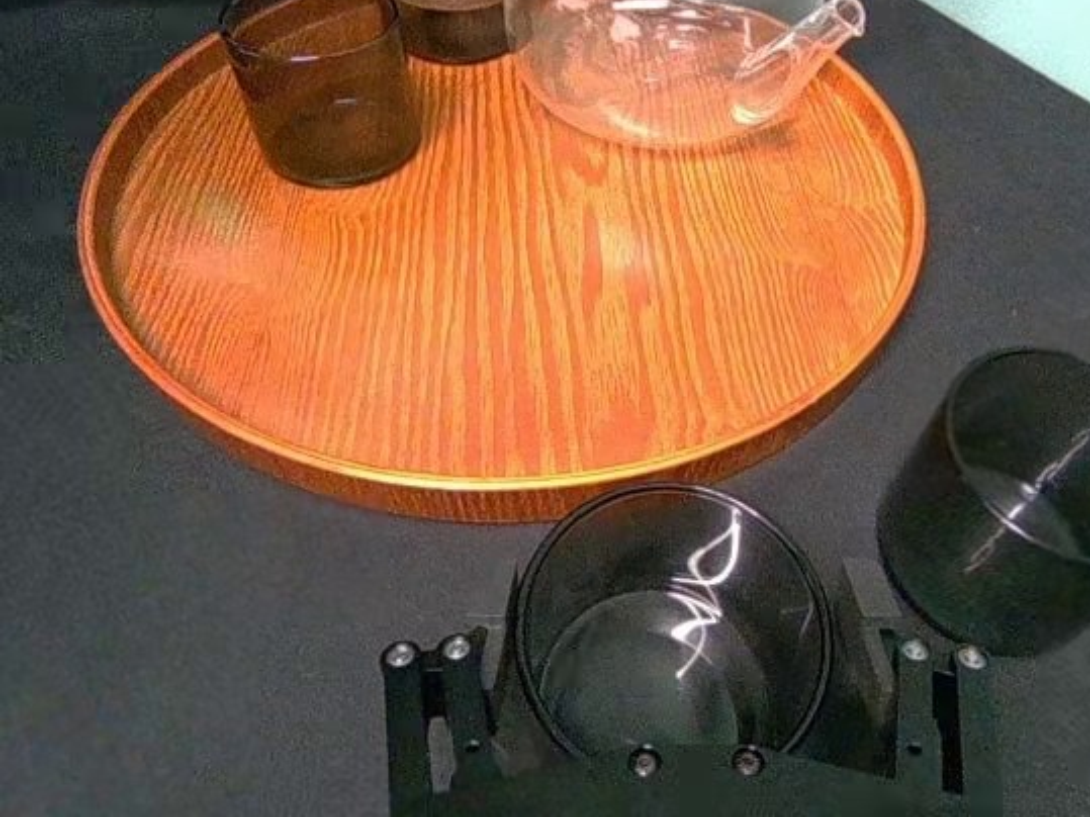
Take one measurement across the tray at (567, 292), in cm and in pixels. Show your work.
Actual span: about 28.7 cm
Opposite edges: (84, 264), (911, 290)
Span in the image = sqrt((911 - 84)^2 + (290 - 264)^2) = 827 px
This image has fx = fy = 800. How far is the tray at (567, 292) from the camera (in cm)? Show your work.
Depth = focal length * actual span / span in the image = 800 * 28.7 / 827 = 27.8 cm
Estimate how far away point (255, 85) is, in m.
0.29
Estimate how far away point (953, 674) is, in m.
0.15
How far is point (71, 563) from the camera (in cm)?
21.8
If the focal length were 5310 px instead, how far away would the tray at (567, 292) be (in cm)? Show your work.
Depth = focal length * actual span / span in the image = 5310 * 28.7 / 827 = 184.3 cm
